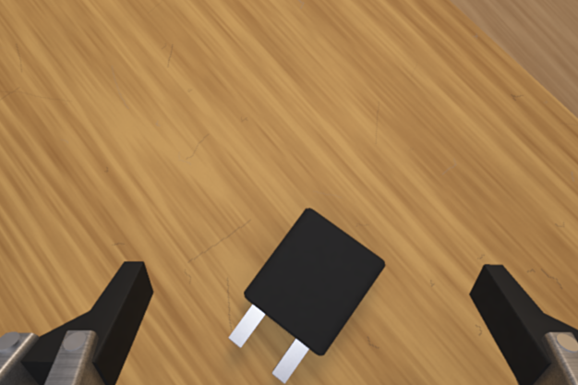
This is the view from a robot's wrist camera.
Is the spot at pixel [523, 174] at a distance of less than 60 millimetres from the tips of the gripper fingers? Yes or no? no
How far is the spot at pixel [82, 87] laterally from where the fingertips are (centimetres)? 11.1 centimetres left, more or less.
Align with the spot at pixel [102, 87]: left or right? From what I can see, left.
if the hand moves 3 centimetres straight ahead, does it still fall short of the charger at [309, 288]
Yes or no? no
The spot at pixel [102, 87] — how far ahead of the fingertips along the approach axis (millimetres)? Around 98 millimetres forward.
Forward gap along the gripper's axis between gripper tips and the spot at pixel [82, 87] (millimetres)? Looks like 99 millimetres.
